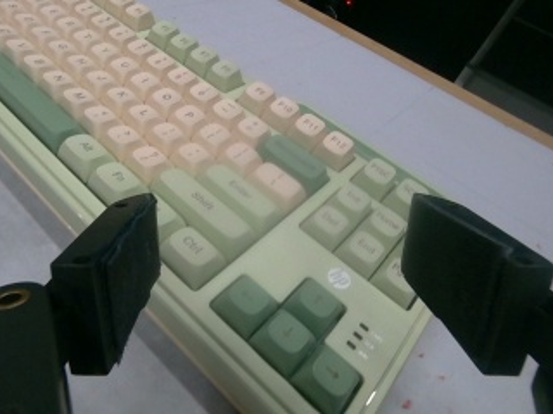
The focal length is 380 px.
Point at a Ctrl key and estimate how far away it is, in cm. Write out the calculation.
Position in the image: (192, 257)
Edges: (171, 236), (211, 276)
Size in the image = sqrt((211 - 171)**2 + (276 - 236)**2) = 57 px
Actual size ~ 2.2 cm
Distance from the camera = focal length * actual size / size in the image = 380 * 2.2 / 57 = 14.7 cm
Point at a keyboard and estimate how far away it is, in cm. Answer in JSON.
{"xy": [121, 114], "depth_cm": 19.5}
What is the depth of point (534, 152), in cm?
34.2
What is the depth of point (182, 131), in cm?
19.7
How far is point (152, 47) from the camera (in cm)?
23.2
